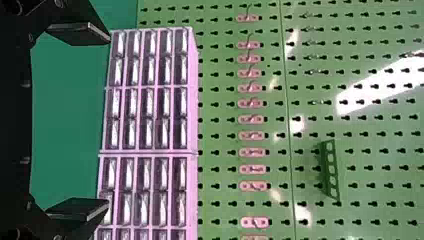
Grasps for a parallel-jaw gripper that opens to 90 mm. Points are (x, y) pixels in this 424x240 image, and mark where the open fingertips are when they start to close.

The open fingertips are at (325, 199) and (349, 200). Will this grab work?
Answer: No

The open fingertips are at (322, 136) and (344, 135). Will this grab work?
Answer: No

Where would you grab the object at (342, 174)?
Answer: [[322, 184], [348, 165]]

